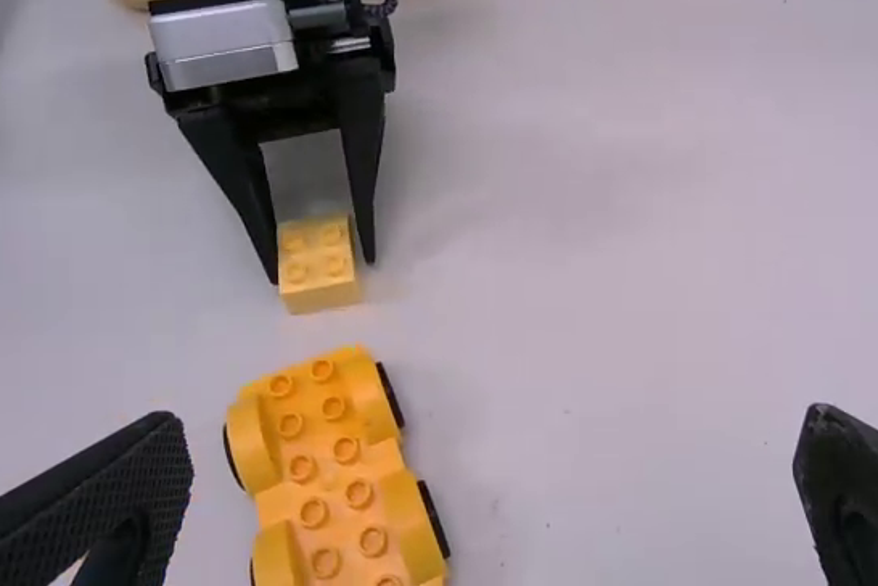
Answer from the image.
lateral delta fingertips to the paler yellow studded block at (x=317, y=279)
I need it in millimetres.
72 mm to the left
What's the along-axis gap between the gripper tips and the paler yellow studded block at (x=317, y=279)? I need it in millimetres.
157 mm
